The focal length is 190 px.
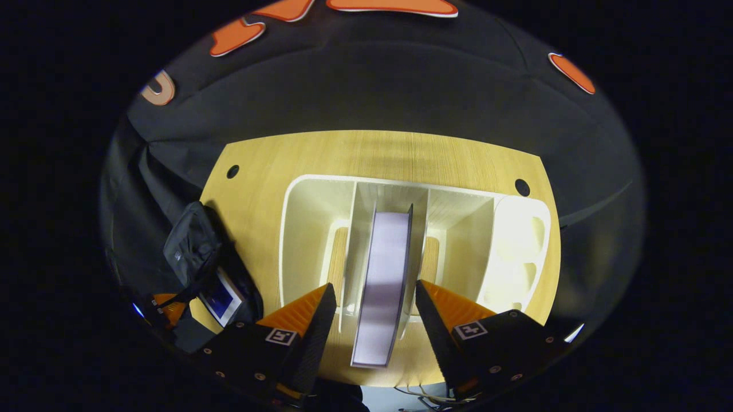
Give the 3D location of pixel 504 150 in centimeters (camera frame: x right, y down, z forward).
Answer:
(36.4, -18.1, 36.1)

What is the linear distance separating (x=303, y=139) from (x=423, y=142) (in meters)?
0.309

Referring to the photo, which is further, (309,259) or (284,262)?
(309,259)

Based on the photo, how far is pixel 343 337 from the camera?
30.7 cm

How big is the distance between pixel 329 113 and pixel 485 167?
1.251ft

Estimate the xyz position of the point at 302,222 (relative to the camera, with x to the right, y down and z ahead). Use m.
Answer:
(-0.095, 0.019, 0.257)

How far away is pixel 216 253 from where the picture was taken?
1.091ft

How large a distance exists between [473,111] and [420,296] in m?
0.354

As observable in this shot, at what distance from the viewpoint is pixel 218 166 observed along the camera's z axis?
478mm

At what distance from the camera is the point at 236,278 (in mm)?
327

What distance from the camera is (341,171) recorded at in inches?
15.48

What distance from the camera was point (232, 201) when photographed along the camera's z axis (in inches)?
16.34

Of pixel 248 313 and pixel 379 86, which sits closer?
pixel 379 86

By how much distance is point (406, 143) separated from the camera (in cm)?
39.7

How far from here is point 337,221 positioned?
1.167 ft

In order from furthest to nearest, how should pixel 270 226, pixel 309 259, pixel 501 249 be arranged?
pixel 270 226, pixel 309 259, pixel 501 249

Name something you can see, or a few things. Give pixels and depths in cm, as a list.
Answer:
- pale lilac cover [385,280]: 11.4 cm
- cream plastic bookshelf [309,229]: 28.0 cm

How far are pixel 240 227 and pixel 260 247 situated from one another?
9.4 centimetres
